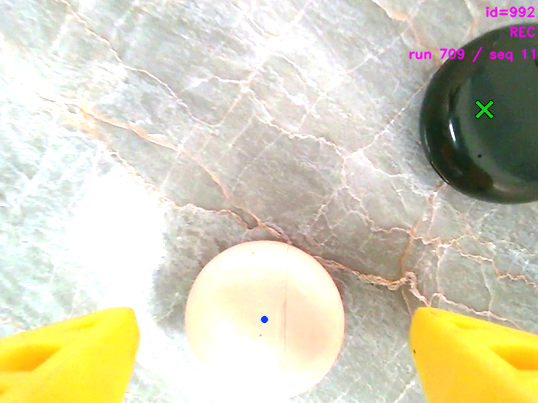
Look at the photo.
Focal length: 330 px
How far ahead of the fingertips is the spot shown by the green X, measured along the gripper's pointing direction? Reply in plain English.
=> About 1.9 centimeters along the axis.
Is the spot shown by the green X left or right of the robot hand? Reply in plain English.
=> That's right.
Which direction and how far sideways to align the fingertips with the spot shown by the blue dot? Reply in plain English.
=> 0.3 centimeters to the left, more or less.
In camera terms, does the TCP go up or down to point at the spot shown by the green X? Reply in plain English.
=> Go up.
